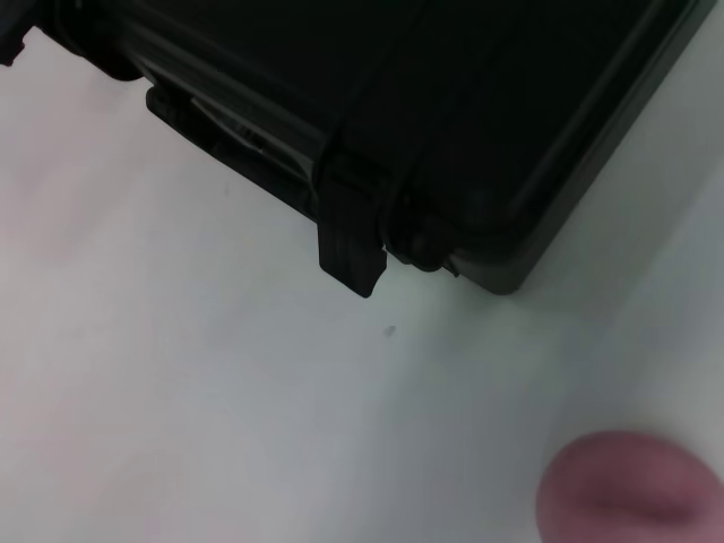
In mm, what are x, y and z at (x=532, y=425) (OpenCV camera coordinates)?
(81, 69, 303)

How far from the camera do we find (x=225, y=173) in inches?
14.74

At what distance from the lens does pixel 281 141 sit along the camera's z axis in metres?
0.252

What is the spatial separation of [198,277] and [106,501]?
116mm

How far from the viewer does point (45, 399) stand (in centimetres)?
36.4

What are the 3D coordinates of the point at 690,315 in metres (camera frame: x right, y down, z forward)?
(0.146, 0.021, 0.299)

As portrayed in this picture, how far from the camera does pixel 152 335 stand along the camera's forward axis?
35.8 centimetres

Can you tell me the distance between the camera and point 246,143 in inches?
12.03

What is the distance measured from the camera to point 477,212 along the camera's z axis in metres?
0.214

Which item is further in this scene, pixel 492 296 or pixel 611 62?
pixel 492 296

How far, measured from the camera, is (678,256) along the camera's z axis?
1.000ft

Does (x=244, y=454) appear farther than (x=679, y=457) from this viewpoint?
Yes

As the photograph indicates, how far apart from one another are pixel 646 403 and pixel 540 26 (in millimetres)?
165

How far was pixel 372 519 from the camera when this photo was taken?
0.310m

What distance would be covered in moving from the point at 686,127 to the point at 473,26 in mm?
145

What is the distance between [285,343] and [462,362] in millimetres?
84

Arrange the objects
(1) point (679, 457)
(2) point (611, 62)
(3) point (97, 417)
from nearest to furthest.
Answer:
(2) point (611, 62) → (1) point (679, 457) → (3) point (97, 417)

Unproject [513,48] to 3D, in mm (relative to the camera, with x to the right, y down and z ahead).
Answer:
(52, -67, 219)

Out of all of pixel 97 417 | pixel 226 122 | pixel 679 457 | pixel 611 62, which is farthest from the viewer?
pixel 97 417

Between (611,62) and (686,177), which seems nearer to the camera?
(611,62)

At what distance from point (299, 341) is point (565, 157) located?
0.544 ft

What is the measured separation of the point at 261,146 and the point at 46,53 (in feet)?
0.704

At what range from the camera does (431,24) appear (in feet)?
0.742
